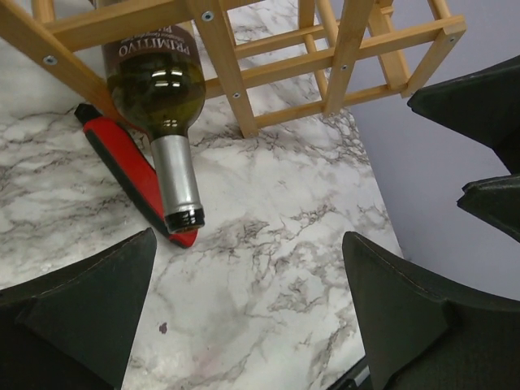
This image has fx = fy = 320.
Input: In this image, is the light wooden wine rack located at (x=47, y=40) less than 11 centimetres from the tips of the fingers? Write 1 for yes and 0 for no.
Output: 0
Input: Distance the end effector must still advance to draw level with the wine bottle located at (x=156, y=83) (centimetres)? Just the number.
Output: 13
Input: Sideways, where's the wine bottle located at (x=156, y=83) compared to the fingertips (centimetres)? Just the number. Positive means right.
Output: -7
